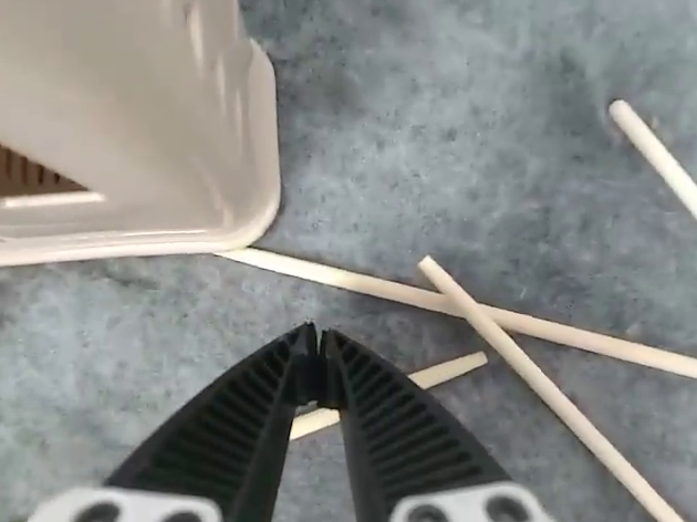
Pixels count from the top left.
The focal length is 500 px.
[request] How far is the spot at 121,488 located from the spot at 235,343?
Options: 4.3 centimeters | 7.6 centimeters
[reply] 7.6 centimeters
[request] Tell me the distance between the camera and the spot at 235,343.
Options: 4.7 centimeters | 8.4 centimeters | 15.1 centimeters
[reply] 15.1 centimeters
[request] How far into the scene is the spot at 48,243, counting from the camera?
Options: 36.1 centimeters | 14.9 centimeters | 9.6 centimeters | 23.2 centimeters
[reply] 14.9 centimeters
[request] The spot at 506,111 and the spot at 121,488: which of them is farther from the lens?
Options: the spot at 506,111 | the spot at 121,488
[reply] the spot at 506,111
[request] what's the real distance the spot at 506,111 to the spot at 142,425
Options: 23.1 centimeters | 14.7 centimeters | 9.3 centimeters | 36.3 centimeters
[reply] 14.7 centimeters
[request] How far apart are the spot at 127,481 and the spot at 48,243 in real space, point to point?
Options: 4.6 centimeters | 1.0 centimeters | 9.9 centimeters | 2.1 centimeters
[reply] 9.9 centimeters
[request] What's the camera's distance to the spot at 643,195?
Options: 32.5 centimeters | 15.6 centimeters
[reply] 15.6 centimeters
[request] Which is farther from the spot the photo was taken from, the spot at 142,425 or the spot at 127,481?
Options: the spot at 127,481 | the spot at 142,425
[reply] the spot at 142,425
